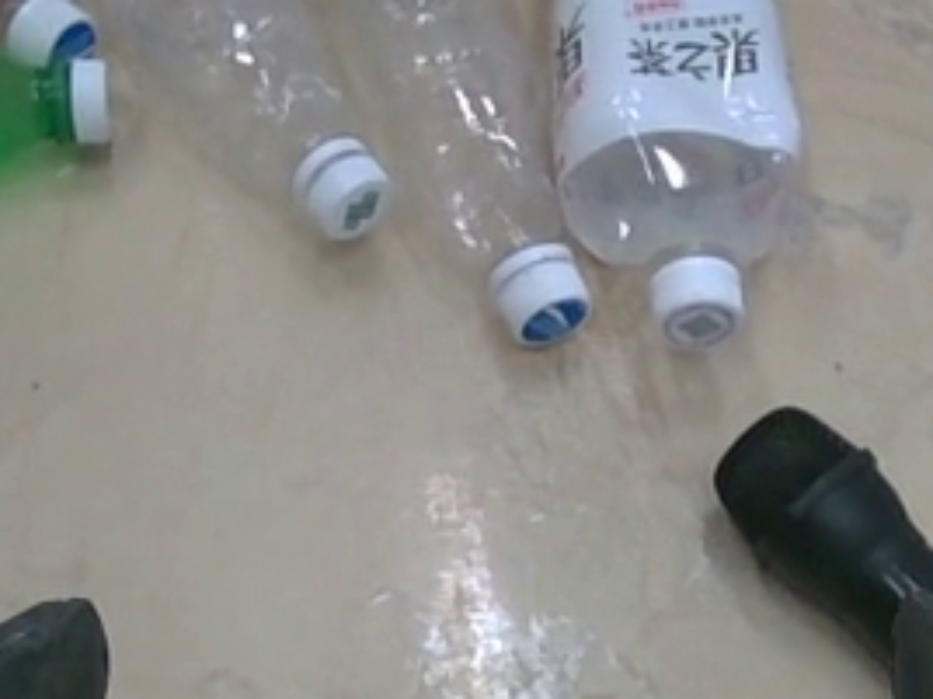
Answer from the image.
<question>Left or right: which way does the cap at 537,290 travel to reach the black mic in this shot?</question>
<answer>Right</answer>
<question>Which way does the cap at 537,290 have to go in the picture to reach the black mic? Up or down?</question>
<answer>Down</answer>
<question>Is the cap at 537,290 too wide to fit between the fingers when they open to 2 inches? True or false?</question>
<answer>False</answer>
